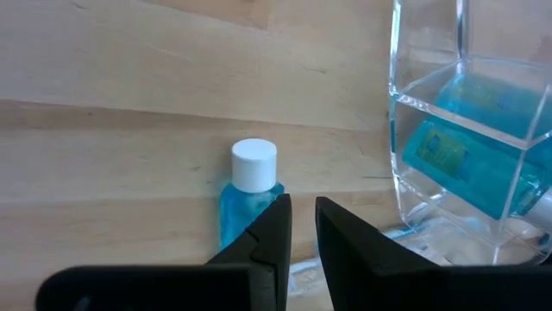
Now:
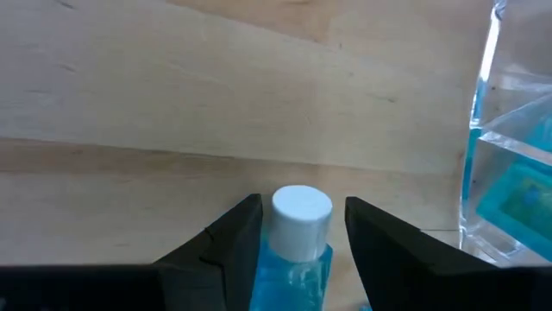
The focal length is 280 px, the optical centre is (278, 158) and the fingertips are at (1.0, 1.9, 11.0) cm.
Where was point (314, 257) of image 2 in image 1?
[266, 188]
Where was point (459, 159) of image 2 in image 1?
[386, 117]
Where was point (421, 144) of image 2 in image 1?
[351, 106]
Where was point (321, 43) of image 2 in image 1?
[264, 29]
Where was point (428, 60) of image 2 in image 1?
[348, 40]
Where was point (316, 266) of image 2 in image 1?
[267, 197]
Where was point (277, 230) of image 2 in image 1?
[238, 171]
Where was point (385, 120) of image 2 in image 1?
[320, 87]
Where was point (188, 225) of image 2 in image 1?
[175, 170]
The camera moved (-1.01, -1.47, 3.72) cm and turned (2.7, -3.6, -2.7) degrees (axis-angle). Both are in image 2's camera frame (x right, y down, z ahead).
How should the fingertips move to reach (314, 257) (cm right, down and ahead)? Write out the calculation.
Match in image 1: (266, 188)
Lens distortion: small
Corrected for the turn = (266, 188) rotated by (-2.7, 3.6, 2.7) degrees = (282, 201)
Disparity in y = 201 − 257 = -56 px
Pixels from centre = 201 − 158 = 43 px
Depth = (focal length × move down − pixels from centre × move ahead) / disparity = (280 × (-1.47) − 43 × 3.72) / (-56) = (-411.6 − 159.96) / (-56) = -571.56 / (-56) = 10.2 cm
Right of the camera = (x − centre x) × depth / focal length = (314 − 278) × 10.2 / 280 = 1.3 cm
Down from the camera = (y − centre y) × depth / focal length = (257 − 158) × 10.2 / 280 = 3.6 cm
From the fingertips = (right, down, depth) − fingertips = (1.3, 3.6, 10.2) − (1.0, 1.9, 11.0) = (0.3, 1.7, -0.8) cm
Would the fingertips close on that exact spot? maybe
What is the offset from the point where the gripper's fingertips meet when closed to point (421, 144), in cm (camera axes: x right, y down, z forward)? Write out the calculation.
Match in image 1: (351, 106)
Lens distortion: small
Corrected for the turn = (351, 106) rotated by (-2.7, 3.6, 2.7) degrees = (372, 123)
Disparity in x = 372 − 421 = -49 px
Pixels from centre = 372 − 278 = 94 px
Depth = (focal length × move right − pixels from centre × move ahead) / disparity = (280 × (-1.01) − 94 × 3.72) / (-49) = (-282.8 − 349.68) / (-49) = -632.48 / (-49) = 12.9 cm
Right of the camera = (x − centre x) × depth / focal length = (421 − 278) × 12.9 / 280 = 6.6 cm
Down from the camera = (y − centre y) × depth / focal length = (144 − 158) × 12.9 / 280 = -0.6 cm
From the fingertips = (right, down, depth) − fingertips = (6.6, -0.6, 12.9) − (1.0, 1.9, 11.0) = (5.6, -2.5, 1.9) cm
Would the fingertips close on that exact spot? no
